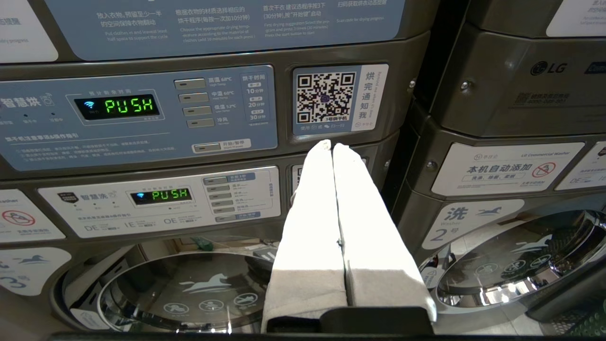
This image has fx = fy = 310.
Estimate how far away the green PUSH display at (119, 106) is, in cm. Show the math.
Physical span ≈ 7.2 cm
Edge pixels: (79, 109), (156, 104)
Span in the image = √((156 − 79)² + (109 − 104)²) = 77 px
Distance = focal length × physical span / span in the image = 310 × 7.2 / 77 = 29.0 cm
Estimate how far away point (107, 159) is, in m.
0.342
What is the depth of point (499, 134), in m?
0.413
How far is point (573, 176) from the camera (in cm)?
49.7
